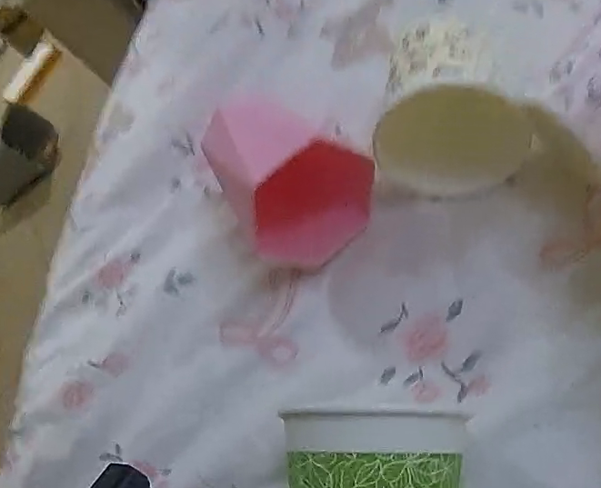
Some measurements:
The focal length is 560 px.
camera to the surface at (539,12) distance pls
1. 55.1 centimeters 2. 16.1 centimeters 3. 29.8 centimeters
3

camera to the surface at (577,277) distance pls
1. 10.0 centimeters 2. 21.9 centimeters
2

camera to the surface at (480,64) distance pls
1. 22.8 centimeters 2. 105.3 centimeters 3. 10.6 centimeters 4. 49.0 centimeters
1

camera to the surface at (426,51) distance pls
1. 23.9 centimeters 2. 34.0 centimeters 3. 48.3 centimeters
1

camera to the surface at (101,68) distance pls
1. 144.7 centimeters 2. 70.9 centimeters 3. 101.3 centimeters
3

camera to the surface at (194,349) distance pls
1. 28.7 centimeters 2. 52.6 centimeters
1

